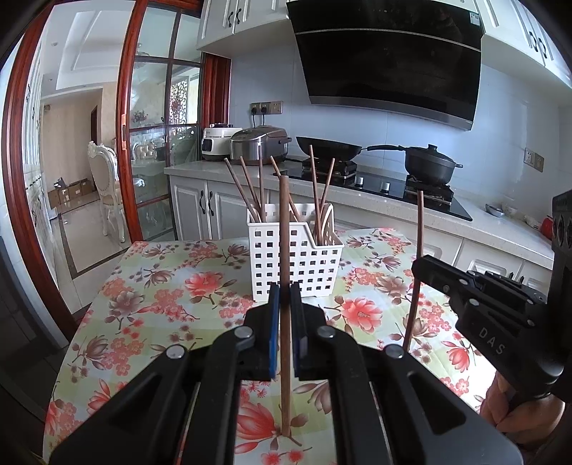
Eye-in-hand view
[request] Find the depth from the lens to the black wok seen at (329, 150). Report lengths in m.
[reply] It's roughly 0.865 m from the lens.
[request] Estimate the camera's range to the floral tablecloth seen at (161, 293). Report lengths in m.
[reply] Maybe 0.358 m.
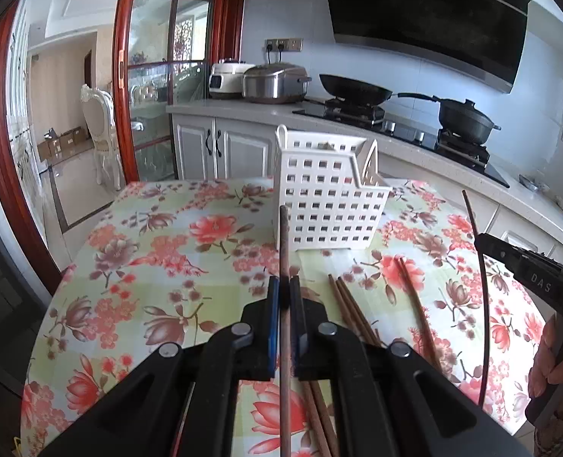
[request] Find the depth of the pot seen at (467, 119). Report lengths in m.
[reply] It's roughly 0.542 m from the lens.
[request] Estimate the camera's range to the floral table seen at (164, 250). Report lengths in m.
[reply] Maybe 0.309 m.
